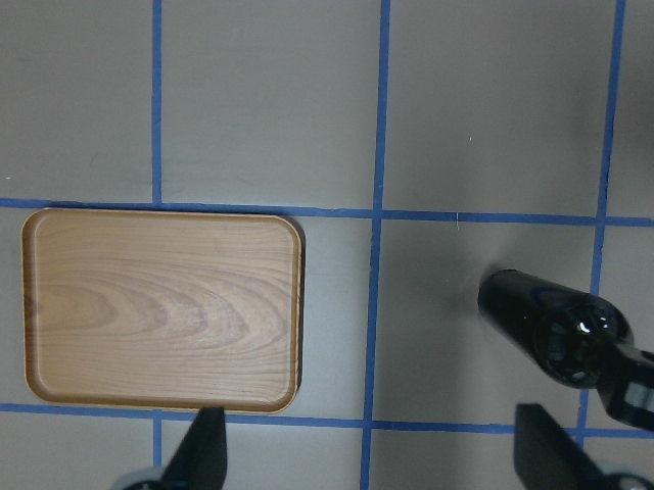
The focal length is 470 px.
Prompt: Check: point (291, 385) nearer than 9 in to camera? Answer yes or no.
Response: No.

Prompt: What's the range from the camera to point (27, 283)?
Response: ~21 in.

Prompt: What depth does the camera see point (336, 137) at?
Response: ~20 in.

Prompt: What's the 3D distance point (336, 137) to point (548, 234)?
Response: ~10 in.

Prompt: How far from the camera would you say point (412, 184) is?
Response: ~20 in.

